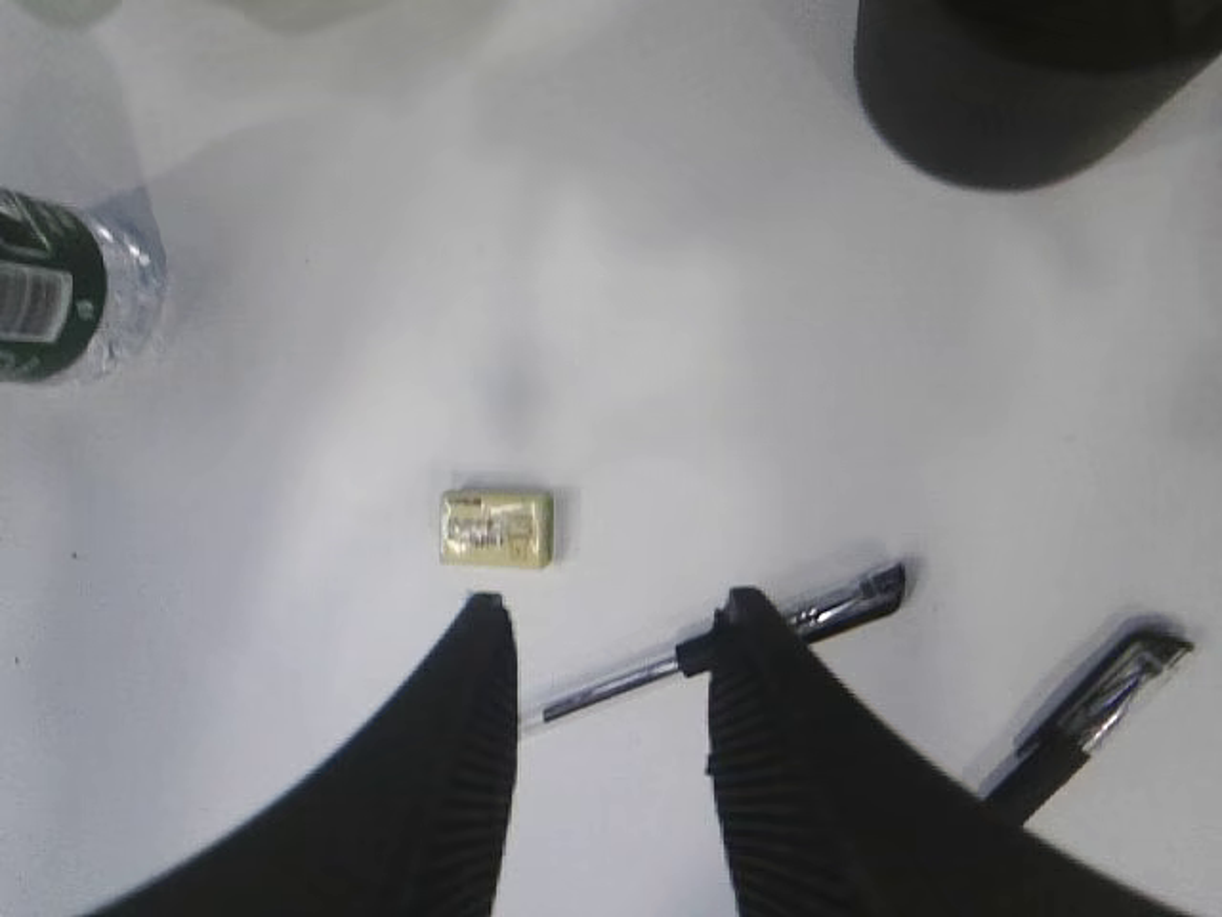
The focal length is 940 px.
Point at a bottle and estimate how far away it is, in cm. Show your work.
Pixel: (60, 287)
Edge pixels: (83, 213), (83, 379)
Apparent span = 379 - 213 = 166 px
Real span ≈ 4.9 cm
Distance = focal length × real span / apparent span = 940 × 4.9 / 166 = 27.7 cm
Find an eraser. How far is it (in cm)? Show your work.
Pixel: (497, 528)
Edge pixels: (440, 528), (554, 528)
Apparent span = 554 - 440 = 114 px
Real span ≈ 3.7 cm
Distance = focal length × real span / apparent span = 940 × 3.7 / 114 = 30.5 cm
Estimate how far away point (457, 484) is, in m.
0.295
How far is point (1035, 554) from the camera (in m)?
0.260
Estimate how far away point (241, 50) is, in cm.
30.8
